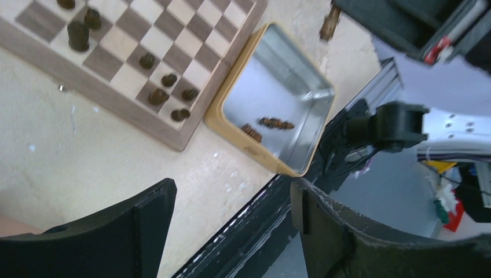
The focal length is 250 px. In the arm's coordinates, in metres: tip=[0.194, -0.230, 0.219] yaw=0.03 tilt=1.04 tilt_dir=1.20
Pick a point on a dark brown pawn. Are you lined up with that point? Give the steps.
Dark brown pawn: pixel (157, 98)
Going straight down, the gripper lands at: (152, 172)
Gap right in the image ≈ -0.012 m, after correcting for the viewing angle (in raw pixels, the point is right of the landing spot)
Gap up in the image ≈ 0.083 m
Image right, in the arm's axes = (cos(yaw), sin(yaw)) = (cos(0.03), sin(0.03)) = (1.000, 0.030)
Image up, in the arm's axes = (-sin(yaw), cos(yaw)) = (-0.030, 1.000)
Move = gap right × image right + gap up × image up = -0.012 × (1.000, 0.030) + 0.083 × (-0.030, 1.000) = (-0.014, 0.083) m
Goal = tip + move = (0.194, -0.230) + (-0.014, 0.083) = (0.180, -0.147) m
Distance to move = √((-0.014)² + 0.083²) = 0.084 m
Lined up (within 0.02 m)? 0.084 ≥ 0.02, so no
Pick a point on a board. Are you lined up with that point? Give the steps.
Board: pixel (193, 32)
Going straight down, the gripper lands at: (152, 172)
Gap right in the image ≈ 0.037 m
Gap up in the image ≈ 0.186 m
Image right, in the arm's axes = (cos(yaw), sin(yaw)) = (cos(0.03), sin(0.03)) = (1.000, 0.030)
Image up, in the arm's axes = (-sin(yaw), cos(yaw)) = (-0.030, 1.000)
Move = gap right × image right + gap up × image up = 0.037 × (1.000, 0.030) + 0.186 × (-0.030, 1.000) = (0.031, 0.187) m
Goal = tip + move = (0.194, -0.230) + (0.031, 0.187) = (0.225, -0.043) m
Distance to move = √(0.031² + 0.187²) = 0.190 m
Lined up (within 0.02 m)? 0.190 ≥ 0.02, so no
